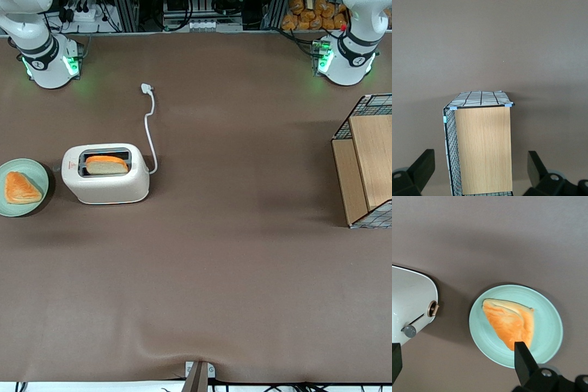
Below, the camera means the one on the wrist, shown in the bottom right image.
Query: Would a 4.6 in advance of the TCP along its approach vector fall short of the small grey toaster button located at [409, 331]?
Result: Yes
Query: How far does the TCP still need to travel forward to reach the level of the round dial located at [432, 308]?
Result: About 0.285 m
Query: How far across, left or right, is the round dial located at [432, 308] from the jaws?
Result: Left 0.083 m
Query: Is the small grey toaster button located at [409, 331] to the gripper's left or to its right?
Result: Left
